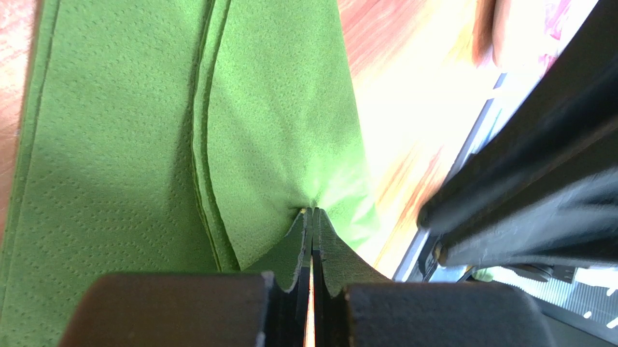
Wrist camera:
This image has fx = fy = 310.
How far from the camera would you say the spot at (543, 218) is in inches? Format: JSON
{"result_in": 3.4}
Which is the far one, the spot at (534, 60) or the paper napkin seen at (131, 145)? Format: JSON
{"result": "spot at (534, 60)"}
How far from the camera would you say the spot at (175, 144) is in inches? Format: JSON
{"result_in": 3.5}
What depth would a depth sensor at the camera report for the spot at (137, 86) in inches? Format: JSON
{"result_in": 3.1}
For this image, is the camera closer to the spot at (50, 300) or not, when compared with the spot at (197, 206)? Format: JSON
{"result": true}
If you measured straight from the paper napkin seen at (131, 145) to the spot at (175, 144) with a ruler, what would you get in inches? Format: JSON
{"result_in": 0.5}
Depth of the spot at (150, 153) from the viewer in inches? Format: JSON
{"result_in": 3.3}
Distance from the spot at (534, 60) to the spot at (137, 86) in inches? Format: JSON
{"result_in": 14.6}
